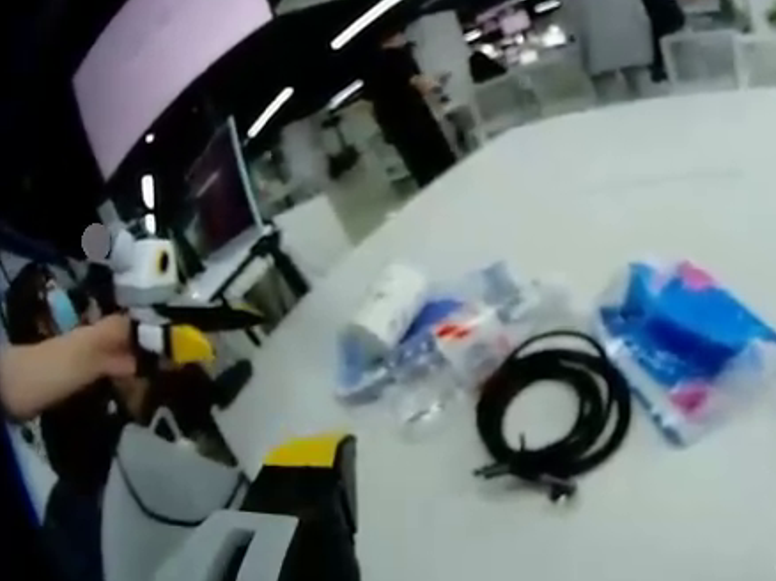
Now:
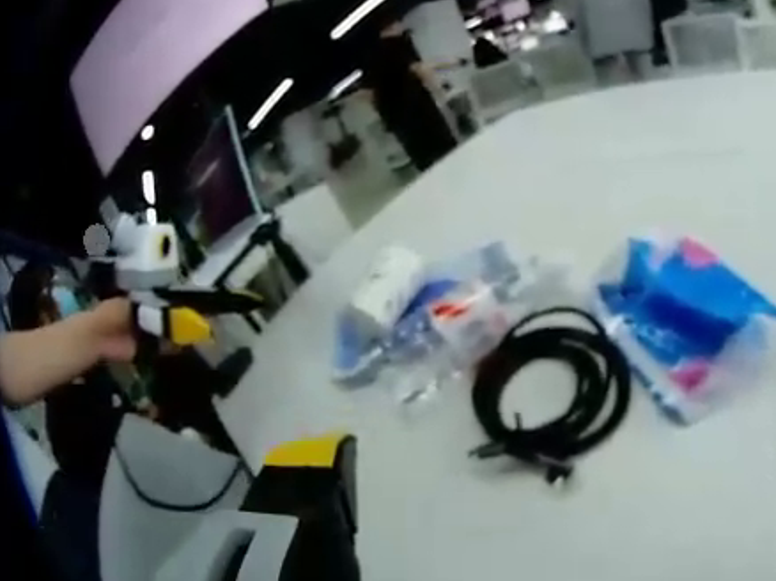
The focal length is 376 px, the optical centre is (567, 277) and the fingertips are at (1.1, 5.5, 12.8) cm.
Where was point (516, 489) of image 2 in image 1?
[519, 507]
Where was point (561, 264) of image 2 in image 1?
[562, 286]
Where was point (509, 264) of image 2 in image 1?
[512, 286]
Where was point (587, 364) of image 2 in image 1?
[588, 385]
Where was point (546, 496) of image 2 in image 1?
[549, 514]
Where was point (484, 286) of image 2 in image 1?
[487, 307]
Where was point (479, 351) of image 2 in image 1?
[482, 372]
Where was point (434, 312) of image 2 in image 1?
[438, 333]
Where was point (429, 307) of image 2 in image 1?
[433, 328]
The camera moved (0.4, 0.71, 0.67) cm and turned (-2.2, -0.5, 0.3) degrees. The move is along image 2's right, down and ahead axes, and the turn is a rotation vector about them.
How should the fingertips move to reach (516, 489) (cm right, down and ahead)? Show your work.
Same point in image 1: (519, 507)
Lens distortion: too large to triangulate
Estimated depth ≈ 19.5 cm
Right of the camera ≈ -3.0 cm
Down from the camera ≈ 12.5 cm
From the fingertips = (right, down, depth) - fingertips = (-3.0, 12.5, 19.5) - (1.1, 5.5, 12.8) = (-4.1, 7.0, 6.7) cm
Between the fingers? no
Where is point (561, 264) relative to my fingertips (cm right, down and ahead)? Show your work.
Same point in image 1: (562, 286)
Lens distortion: small
With the camera's turn undone = (562, 286) rotated by (2.2, 0.5, -0.3) degrees = (565, 272)
Shift in y = 272 - 264 = 8 px, too small to triangulate
Estimated depth ≈ 30.2 cm
Right of the camera = (x - centre x) · depth / focal length = (561 - 567) · 30.2 / 376 = -0.5 cm
Down from the camera = (y - centre y) · depth / focal length = (264 - 277) · 30.2 / 376 = -1.0 cm
From the fingertips = (right, down, depth) - fingertips = (-0.5, -1.0, 30.2) - (1.1, 5.5, 12.8) = (-1.6, -6.5, 17.4) cm
Between the fingers? no
